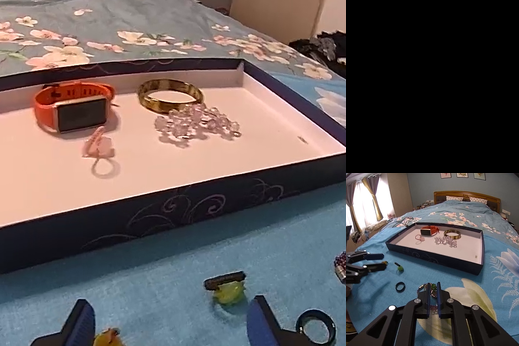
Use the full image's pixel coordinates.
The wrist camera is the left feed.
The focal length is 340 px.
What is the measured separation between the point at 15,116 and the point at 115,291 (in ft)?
0.620

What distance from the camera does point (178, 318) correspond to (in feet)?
0.476

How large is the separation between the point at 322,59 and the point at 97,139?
1642mm

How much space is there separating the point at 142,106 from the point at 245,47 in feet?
2.166

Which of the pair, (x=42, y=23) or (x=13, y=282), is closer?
(x=13, y=282)

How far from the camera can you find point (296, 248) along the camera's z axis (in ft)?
0.621

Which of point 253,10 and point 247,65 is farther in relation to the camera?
point 253,10

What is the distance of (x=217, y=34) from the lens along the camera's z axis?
960 mm

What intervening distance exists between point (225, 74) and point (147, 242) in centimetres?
24.8

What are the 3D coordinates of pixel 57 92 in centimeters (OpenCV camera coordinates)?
(-9.9, -7.3, 28.1)

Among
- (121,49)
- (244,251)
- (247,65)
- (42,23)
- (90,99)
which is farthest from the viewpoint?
(42,23)

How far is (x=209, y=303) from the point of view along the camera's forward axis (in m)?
0.153

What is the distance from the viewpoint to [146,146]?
9.88 inches

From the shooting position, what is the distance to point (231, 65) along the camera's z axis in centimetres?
36.6

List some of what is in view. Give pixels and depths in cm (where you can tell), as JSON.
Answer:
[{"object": "gold bangle", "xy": [170, 97]}, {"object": "black ring", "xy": [315, 329]}, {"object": "orange watch", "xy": [72, 109], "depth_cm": 24.3}, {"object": "clear bead bracelet", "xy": [199, 124]}, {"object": "dark blue tray", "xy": [167, 221], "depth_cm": 18.2}, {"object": "pink ring", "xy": [100, 150]}]

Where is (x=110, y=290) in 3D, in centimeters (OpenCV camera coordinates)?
(-3.0, 5.5, 15.2)

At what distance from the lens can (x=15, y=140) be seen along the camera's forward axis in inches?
9.36

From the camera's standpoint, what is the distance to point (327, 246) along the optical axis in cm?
19.4
